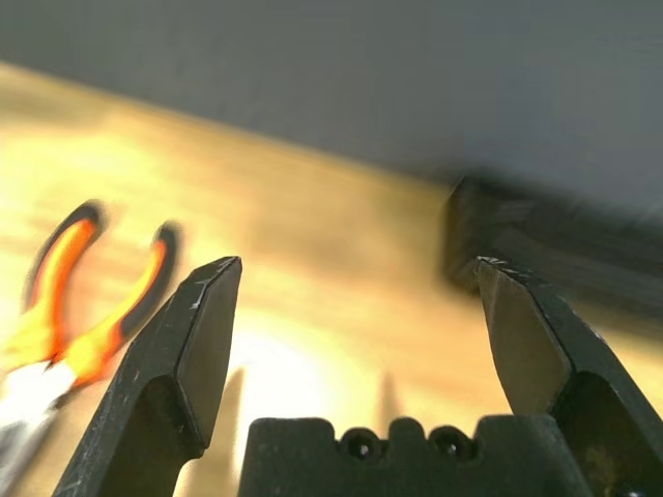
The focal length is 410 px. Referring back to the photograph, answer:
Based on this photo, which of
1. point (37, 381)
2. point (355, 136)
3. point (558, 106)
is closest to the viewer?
point (37, 381)

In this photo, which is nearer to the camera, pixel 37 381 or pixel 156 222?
pixel 37 381

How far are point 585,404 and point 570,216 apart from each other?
20.6 cm

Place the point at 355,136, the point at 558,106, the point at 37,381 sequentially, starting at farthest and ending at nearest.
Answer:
the point at 355,136 > the point at 558,106 > the point at 37,381

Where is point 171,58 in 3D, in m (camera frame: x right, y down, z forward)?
(-0.091, -0.111, 0.240)

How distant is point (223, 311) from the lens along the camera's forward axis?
107mm

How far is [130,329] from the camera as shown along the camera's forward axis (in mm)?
204

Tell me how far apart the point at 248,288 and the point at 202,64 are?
13.4 centimetres

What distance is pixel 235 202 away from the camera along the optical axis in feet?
0.83

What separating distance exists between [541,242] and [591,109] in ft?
0.24

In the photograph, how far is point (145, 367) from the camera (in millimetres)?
75

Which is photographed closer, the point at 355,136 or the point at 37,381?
the point at 37,381

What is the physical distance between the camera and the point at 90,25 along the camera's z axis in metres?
0.23

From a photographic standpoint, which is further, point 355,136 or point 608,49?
point 355,136

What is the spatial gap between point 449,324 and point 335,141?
135mm

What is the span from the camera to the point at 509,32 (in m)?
0.19

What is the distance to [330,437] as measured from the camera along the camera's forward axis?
6.1 centimetres

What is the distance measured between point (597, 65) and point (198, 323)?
215 mm

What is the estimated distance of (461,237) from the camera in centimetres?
22.9

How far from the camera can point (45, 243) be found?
0.22 m

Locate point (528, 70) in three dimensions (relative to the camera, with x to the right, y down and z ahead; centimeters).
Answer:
(10.0, -8.8, 20.2)

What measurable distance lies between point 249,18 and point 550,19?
0.470 ft

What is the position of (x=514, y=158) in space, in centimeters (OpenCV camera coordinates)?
(11.5, -5.4, 24.9)
